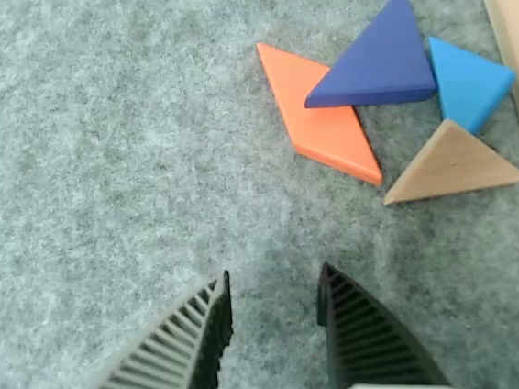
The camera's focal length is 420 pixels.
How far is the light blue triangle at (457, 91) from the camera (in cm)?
14.0
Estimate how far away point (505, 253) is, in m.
0.134
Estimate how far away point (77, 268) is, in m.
0.149
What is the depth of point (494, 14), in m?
0.146
